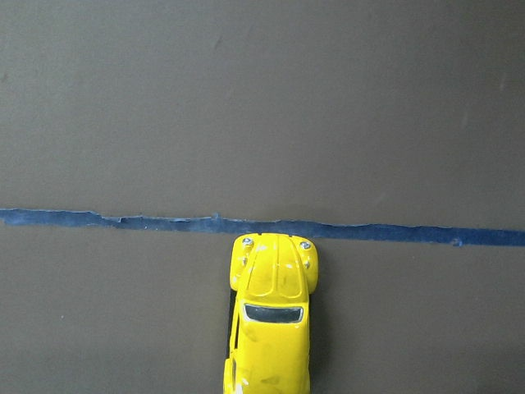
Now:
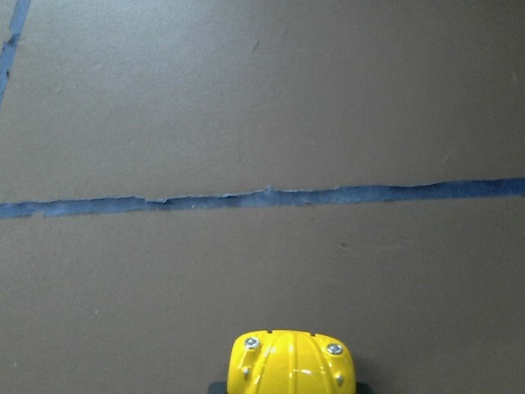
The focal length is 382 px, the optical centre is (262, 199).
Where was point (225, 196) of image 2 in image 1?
[175, 220]
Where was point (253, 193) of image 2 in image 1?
[202, 219]
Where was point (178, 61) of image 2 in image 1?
[130, 55]
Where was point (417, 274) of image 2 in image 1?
[329, 303]
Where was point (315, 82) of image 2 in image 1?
[272, 102]
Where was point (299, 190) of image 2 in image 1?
[243, 221]
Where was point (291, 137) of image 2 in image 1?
[242, 164]
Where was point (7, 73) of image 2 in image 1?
out of view
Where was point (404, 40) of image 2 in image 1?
[370, 59]
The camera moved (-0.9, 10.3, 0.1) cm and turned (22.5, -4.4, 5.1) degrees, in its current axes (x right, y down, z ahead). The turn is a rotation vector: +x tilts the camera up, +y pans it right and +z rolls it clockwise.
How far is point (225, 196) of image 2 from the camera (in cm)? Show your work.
In image 1: (175, 220)
Lens distortion: small
Corrected for the turn = (175, 220) rotated by (-22.5, 4.4, -5.1) degrees = (207, 388)
Shift in y = 388 − 196 = 192 px
Pixels from centre = 388 − 199 = 189 px
Depth = (focal length × move down − pixels from centre × move ahead) / shift = (382 × 10.3 − 189 × 0.1) / 192 = (3934.6 − 18.9) / 192 = 3915.7 / 192 = 20.4 cm
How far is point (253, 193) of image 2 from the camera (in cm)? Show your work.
In image 1: (202, 219)
Lens distortion: small
Corrected for the turn = (202, 219) rotated by (-22.5, 4.4, -5.1) degrees = (237, 385)
Shift in y = 385 − 193 = 192 px
Pixels from centre = 385 − 199 = 186 px
Depth = (focal length × move down − pixels from centre × move ahead) / shift = (382 × 10.3 − 186 × 0.1) / 192 = (3934.6 − 18.6) / 192 = 3916 / 192 = 20.4 cm
